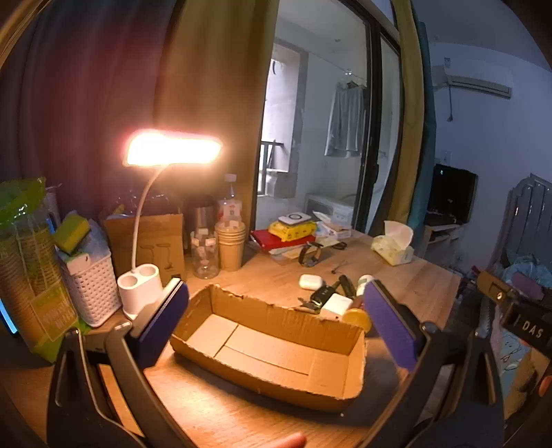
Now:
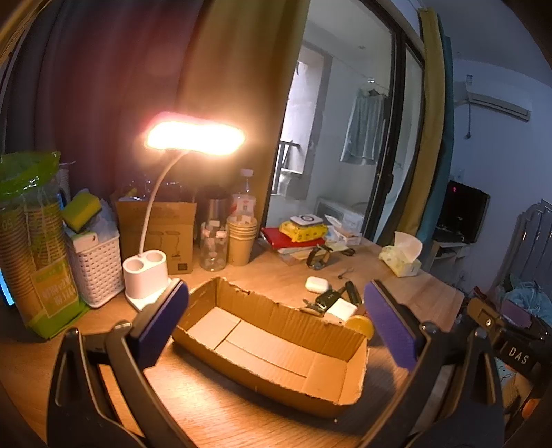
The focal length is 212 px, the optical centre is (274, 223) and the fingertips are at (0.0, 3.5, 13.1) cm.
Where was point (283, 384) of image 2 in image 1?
[285, 384]
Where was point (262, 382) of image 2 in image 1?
[263, 384]
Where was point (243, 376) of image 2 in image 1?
[245, 380]
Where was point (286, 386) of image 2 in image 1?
[288, 385]
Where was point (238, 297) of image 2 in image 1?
[233, 302]
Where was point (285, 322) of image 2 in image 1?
[281, 322]
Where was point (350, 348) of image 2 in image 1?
[348, 341]
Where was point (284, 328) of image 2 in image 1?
[281, 329]
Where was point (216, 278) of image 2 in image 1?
[210, 286]
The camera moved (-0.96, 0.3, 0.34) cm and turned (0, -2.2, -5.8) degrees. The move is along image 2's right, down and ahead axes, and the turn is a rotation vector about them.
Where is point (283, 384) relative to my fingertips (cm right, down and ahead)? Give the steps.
Match in image 1: (285, 384)
Lens distortion: too large to triangulate
Estimated depth ≈ 23.1 cm
Right of the camera ≈ 1.3 cm
Down from the camera ≈ 22.5 cm
Offset = (right, down, depth) - fingertips = (1.3, 22.5, 23.1) - (0.0, 3.5, 13.1) = (1.3, 19.0, 10.0) cm
Would closing now pinch that exact spot? no
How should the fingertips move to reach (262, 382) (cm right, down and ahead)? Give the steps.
Match in image 1: (263, 384)
Lens distortion: too large to triangulate
Estimated depth ≈ 18.4 cm
Right of the camera ≈ -1.4 cm
Down from the camera ≈ 17.4 cm
Offset = (right, down, depth) - fingertips = (-1.4, 17.4, 18.4) - (0.0, 3.5, 13.1) = (-1.4, 13.9, 5.3) cm
Would closing now pinch that exact spot? no
